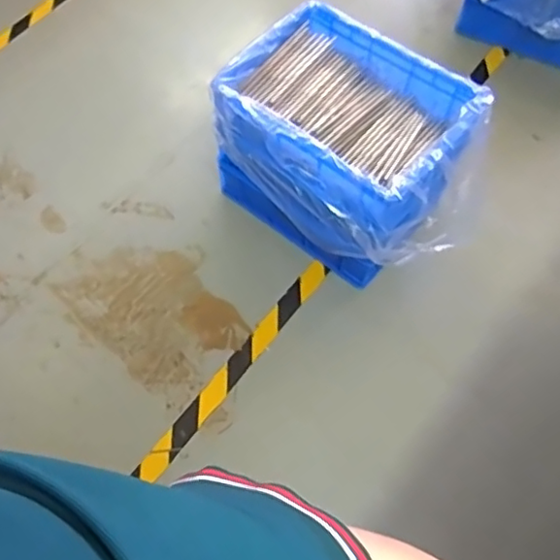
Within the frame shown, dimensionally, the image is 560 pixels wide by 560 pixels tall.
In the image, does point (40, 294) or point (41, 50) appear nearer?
point (40, 294)

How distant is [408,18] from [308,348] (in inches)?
37.20

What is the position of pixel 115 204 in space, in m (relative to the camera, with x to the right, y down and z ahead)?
(-0.373, -0.170, 1.340)

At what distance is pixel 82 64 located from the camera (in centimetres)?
154.6

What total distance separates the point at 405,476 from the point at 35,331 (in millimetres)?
754

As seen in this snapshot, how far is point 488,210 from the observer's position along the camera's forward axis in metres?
1.192

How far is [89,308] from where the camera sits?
119.9 cm

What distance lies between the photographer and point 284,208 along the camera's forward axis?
3.737ft

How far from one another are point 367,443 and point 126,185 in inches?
30.26

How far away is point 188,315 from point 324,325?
27.5 cm

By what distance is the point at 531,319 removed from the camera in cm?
117.7

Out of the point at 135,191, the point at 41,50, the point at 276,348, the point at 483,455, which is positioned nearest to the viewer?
the point at 483,455

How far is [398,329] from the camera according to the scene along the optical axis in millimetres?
1174

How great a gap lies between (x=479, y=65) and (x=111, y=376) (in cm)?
110.7

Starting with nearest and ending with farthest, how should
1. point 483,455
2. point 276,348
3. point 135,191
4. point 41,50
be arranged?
point 483,455 < point 276,348 < point 135,191 < point 41,50

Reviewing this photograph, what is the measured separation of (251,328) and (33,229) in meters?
0.532

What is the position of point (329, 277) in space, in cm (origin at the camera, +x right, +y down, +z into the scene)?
(9.8, -0.5, 125.2)

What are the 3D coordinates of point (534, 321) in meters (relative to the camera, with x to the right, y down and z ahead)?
(0.475, 0.080, 1.177)

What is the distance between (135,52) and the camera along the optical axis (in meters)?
1.569

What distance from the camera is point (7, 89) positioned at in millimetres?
1483

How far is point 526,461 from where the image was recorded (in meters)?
1.127

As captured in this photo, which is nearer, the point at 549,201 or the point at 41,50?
the point at 549,201

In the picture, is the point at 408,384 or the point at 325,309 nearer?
the point at 408,384
